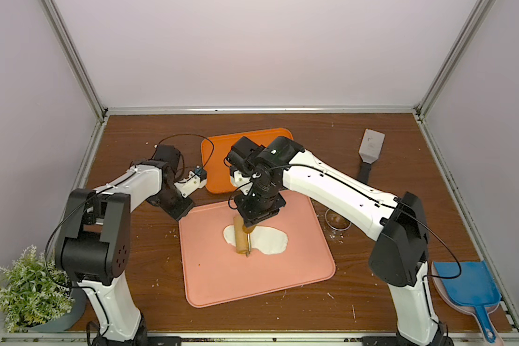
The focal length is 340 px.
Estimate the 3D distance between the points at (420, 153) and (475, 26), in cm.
40.7
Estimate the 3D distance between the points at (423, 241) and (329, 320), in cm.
37.4
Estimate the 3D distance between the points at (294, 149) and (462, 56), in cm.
79.1
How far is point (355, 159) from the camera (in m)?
1.102
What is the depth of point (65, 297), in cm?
70.5
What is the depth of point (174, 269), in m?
0.875
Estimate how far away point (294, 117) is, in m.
1.221
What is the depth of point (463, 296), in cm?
81.7
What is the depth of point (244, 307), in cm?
81.6
